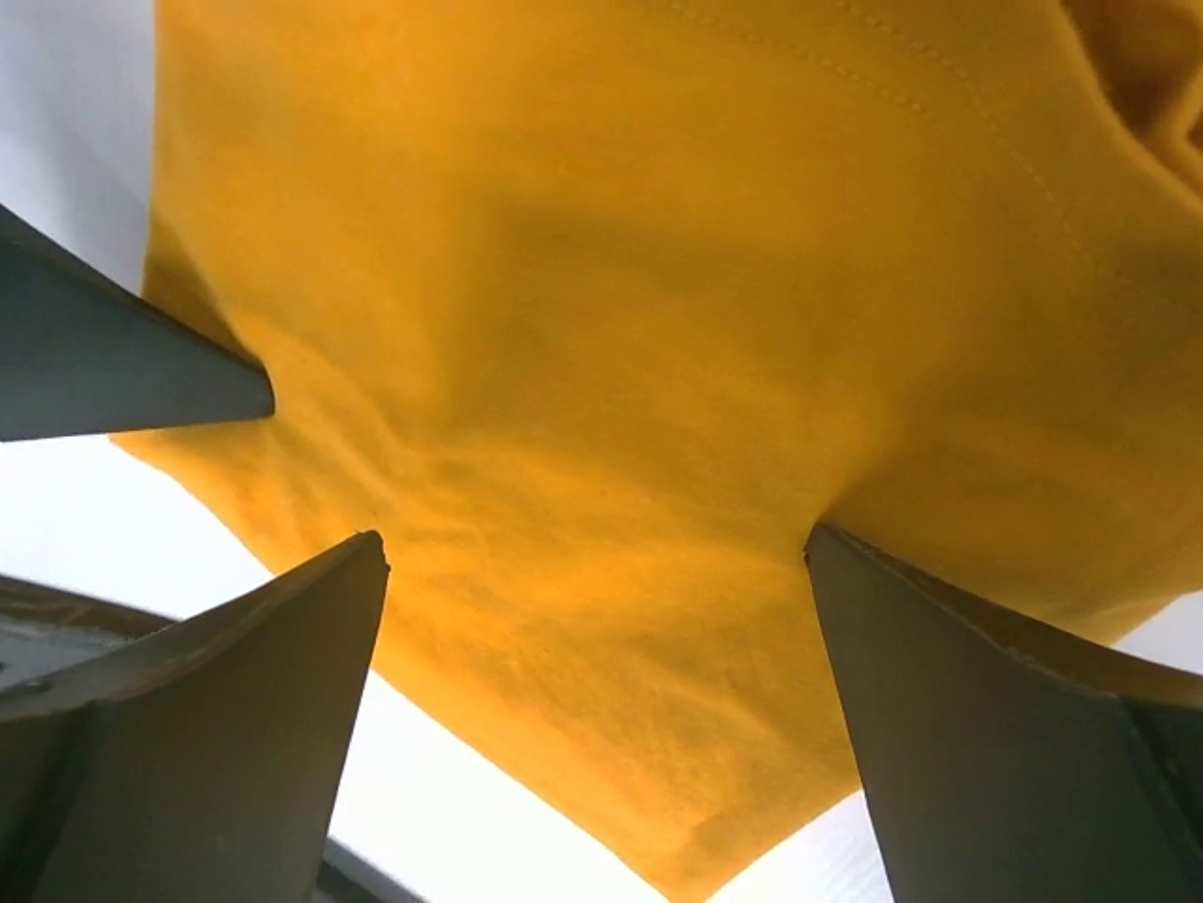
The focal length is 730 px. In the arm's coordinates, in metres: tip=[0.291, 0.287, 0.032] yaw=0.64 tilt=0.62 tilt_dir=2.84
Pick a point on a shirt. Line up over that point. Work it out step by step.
Shirt: pixel (593, 638)
Where the gripper would land: (641, 494)
Gap right in the image ~ -0.015 m
Gap up in the image ~ -0.046 m
Image right, in the arm's axes = (cos(yaw), sin(yaw)) = (cos(0.64), sin(0.64)) = (0.802, 0.597)
Image up, in the arm's axes = (-sin(yaw), cos(yaw)) = (-0.597, 0.802)
Move = gap right * image right + gap up * image up = -0.015 * (0.802, 0.597) + (-0.046) * (-0.597, 0.802) = (0.015, -0.046) m
Goal = tip + move = (0.291, 0.287) + (0.015, -0.046) = (0.306, 0.241) m
Distance to move = sqrt(0.015**2 + (-0.046)**2) = 0.048 m
Lined up to begin with (within 0.02 m)? 0.048 >= 0.02, so no
